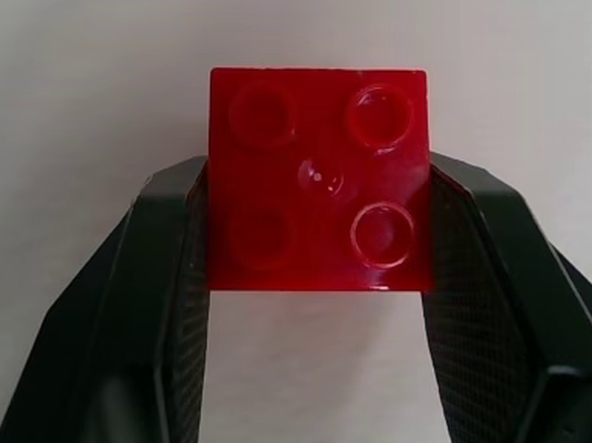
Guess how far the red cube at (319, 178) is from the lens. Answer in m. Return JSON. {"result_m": 0.084}
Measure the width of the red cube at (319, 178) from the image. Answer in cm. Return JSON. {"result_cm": 3.1}
